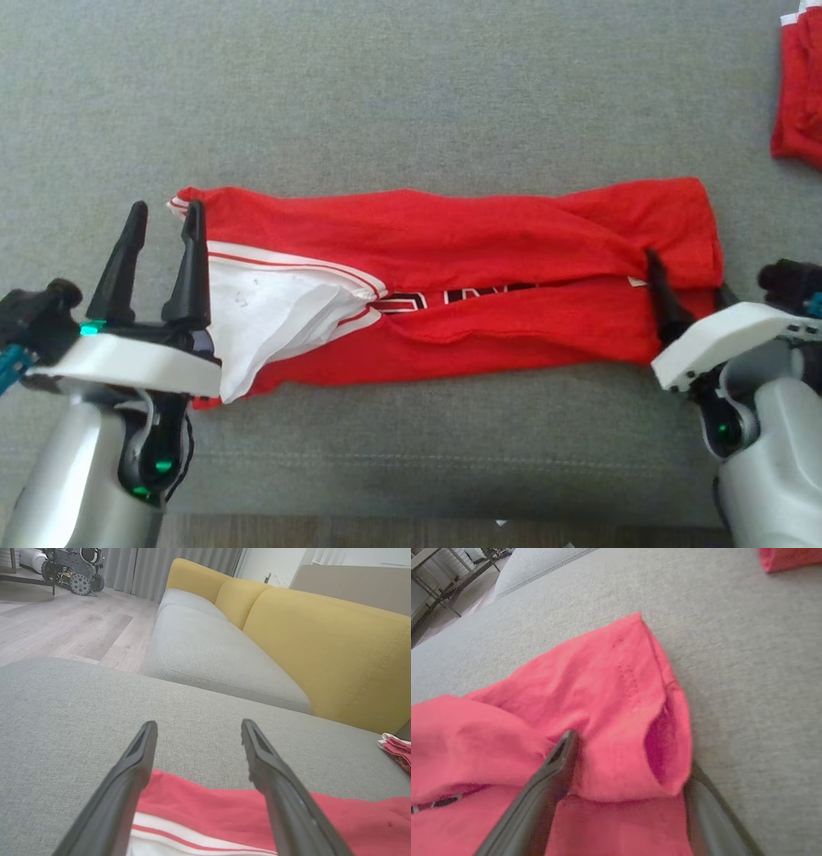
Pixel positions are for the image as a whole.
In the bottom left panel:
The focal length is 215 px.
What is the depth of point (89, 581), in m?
2.273
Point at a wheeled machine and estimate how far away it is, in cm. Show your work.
Position in the image: (71, 563)
Edges: (41, 568), (99, 568)
Apparent span = 99 - 41 = 58 px
Physical span: about 61.3 cm
Depth = focal length * physical span / apparent span = 215 * 61.3 / 58 = 227.2 cm
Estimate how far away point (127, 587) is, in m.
3.170
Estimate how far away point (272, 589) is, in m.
1.381
